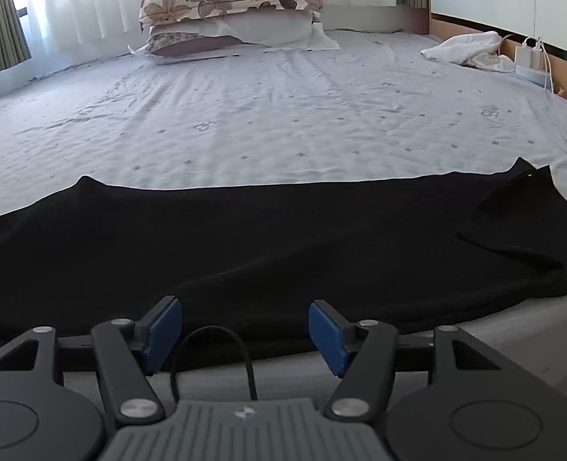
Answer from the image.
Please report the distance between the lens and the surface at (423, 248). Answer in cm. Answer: 35.1 centimetres.
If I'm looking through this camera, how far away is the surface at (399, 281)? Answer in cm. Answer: 31.7 centimetres.
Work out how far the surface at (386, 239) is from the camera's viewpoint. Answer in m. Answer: 0.366 metres.
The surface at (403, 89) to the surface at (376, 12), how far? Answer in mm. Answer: 1190 millimetres.
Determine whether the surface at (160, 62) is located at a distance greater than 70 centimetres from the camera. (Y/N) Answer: Y.
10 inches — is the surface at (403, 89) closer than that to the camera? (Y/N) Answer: N.
